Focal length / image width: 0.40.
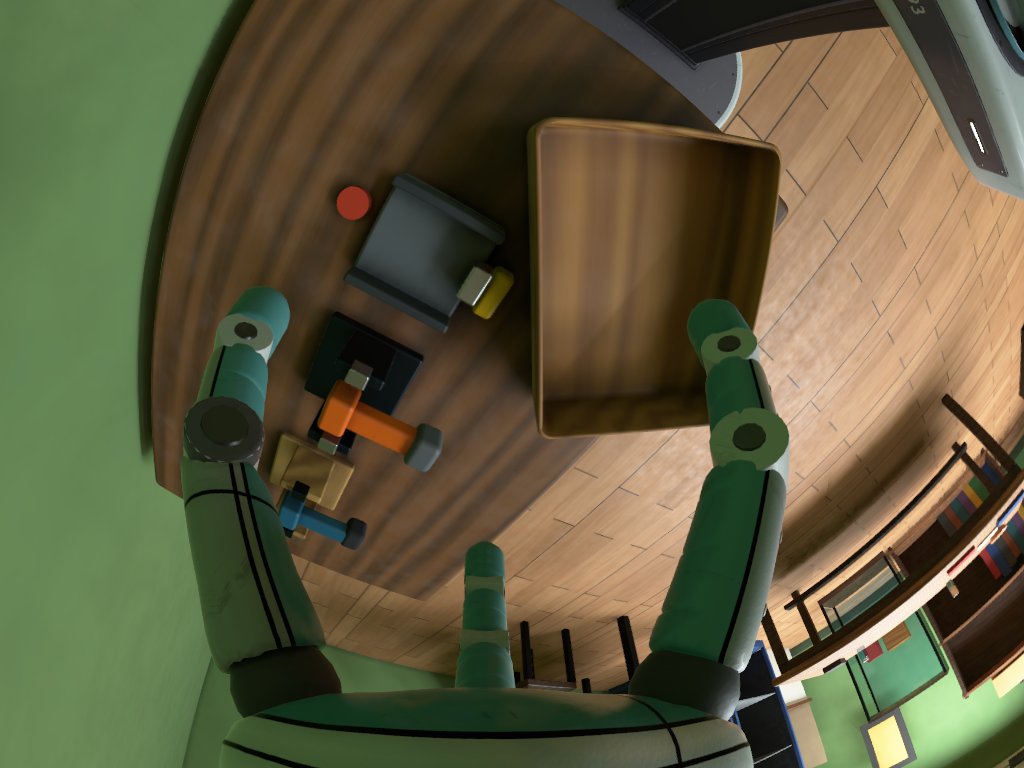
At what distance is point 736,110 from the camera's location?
2.997 feet

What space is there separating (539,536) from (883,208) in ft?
7.056

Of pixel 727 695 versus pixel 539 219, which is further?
pixel 539 219

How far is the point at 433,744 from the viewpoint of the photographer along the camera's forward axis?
23mm

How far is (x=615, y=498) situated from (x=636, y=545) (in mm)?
459

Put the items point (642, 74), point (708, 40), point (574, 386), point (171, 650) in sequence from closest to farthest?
1. point (642, 74)
2. point (574, 386)
3. point (708, 40)
4. point (171, 650)

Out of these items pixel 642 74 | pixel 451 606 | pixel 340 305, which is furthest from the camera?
pixel 451 606

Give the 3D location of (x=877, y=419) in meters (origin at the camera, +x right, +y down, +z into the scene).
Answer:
(2.058, 0.200, 1.652)

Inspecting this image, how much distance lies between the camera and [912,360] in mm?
1445

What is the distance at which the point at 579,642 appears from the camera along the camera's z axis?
277.2 cm

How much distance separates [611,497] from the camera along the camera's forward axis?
177.2 cm

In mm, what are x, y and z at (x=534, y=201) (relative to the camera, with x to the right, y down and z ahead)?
(17, -141, 294)

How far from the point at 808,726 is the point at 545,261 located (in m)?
6.686

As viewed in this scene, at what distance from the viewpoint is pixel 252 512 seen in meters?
0.050

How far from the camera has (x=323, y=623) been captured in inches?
99.43

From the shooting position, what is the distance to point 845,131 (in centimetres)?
90.0

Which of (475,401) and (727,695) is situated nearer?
(727,695)

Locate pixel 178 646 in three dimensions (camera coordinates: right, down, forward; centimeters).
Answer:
(-143.4, 112.9, 108.0)

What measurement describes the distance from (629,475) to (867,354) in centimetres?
131.1

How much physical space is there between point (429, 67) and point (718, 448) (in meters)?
0.373

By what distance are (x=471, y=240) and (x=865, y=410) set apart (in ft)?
7.555

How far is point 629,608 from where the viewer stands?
246.7 cm
